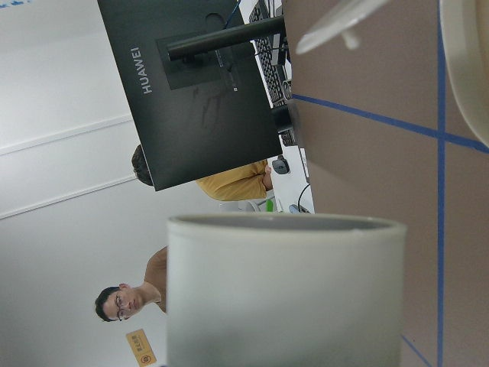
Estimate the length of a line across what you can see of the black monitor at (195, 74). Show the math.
Physical size ≈ 31.1 cm
Edge pixels: (126, 95), (254, 57)
Size in pixels = √((254 − 126)² + (95 − 57)²) = 134 px
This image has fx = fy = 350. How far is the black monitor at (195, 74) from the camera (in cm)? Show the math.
Distance from the camera = focal length × physical size ÷ size in pixels = 350 × 31.1 ÷ 134 = 81.2 cm
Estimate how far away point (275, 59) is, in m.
0.901
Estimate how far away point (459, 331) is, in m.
0.472
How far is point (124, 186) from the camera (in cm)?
263.7
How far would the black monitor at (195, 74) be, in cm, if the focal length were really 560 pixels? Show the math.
Distance from the camera = focal length × physical size ÷ size in pixels = 560 × 31.1 ÷ 134 = 130.0 cm
